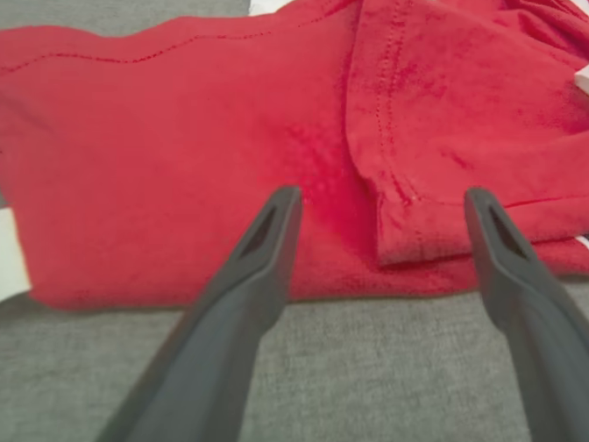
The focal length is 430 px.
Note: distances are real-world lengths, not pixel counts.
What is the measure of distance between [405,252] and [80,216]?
88 mm

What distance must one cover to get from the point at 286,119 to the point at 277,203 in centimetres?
6.0

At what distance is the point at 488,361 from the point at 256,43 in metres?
0.139

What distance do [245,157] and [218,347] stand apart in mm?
82

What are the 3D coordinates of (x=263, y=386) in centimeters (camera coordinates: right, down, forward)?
(-0.7, 4.1, 11.7)

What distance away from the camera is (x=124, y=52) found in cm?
16.3

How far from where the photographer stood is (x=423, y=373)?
115 millimetres

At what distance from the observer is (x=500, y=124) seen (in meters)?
0.149

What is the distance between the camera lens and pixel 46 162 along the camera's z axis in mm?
136

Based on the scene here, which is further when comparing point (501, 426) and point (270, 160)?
point (270, 160)

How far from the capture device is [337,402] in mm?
113

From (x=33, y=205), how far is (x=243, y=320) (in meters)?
0.084

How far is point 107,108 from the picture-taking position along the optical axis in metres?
0.146

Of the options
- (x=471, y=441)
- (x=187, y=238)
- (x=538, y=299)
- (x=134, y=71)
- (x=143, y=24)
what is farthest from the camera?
(x=143, y=24)

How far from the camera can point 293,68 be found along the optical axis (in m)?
0.161

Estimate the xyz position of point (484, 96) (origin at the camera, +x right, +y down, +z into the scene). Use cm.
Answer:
(7.3, -4.8, 15.2)

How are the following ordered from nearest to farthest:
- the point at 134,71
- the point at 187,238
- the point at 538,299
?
the point at 538,299 < the point at 187,238 < the point at 134,71

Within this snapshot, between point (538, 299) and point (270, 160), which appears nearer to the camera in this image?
point (538, 299)

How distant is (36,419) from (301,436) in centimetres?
6.0

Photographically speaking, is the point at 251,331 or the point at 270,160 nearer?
the point at 251,331

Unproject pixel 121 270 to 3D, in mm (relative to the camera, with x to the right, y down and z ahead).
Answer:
(-43, 12, 124)

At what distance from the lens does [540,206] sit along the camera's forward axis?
128 millimetres

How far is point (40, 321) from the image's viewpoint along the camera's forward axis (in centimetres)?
12.9
